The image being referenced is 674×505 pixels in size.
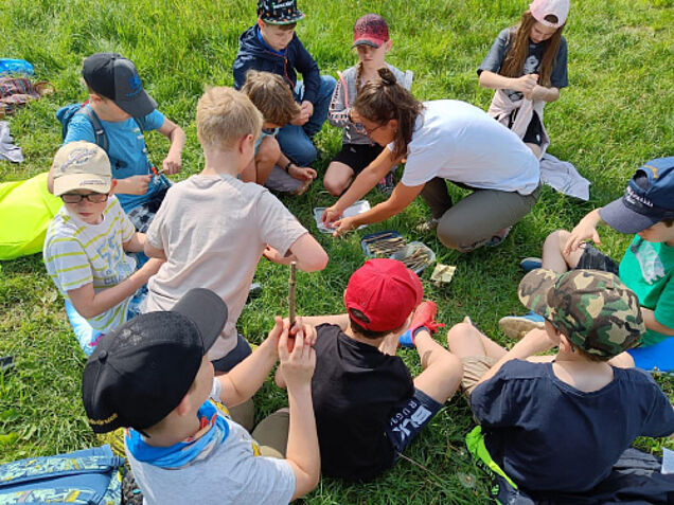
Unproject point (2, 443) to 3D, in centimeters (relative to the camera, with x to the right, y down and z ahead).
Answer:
(-175, 100, 259)

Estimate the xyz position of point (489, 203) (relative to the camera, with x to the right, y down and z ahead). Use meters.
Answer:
(1.13, -0.36, 3.68)

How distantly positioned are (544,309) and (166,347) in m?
1.65

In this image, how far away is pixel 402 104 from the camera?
3.17m

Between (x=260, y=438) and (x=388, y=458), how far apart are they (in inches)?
25.2

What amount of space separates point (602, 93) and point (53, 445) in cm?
576

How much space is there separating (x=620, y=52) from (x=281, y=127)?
4378 mm

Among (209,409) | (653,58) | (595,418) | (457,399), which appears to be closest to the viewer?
(209,409)

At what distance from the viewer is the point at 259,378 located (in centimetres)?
216

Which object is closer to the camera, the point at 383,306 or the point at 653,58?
the point at 383,306

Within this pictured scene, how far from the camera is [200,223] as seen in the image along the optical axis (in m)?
2.31

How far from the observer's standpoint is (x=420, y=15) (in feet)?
20.1

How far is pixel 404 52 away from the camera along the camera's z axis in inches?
220

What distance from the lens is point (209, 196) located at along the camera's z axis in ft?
7.55

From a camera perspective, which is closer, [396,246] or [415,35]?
[396,246]

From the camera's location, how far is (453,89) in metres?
5.23

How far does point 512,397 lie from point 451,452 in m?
0.74

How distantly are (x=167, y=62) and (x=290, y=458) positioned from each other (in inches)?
180

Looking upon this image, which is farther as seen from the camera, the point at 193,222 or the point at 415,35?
the point at 415,35

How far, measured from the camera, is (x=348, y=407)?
2.16m

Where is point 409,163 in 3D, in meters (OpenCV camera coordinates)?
(0.49, -0.61, 3.36)

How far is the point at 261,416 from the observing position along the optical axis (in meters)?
2.79

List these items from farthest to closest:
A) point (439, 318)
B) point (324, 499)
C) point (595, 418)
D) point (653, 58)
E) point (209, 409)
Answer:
point (653, 58), point (439, 318), point (324, 499), point (595, 418), point (209, 409)
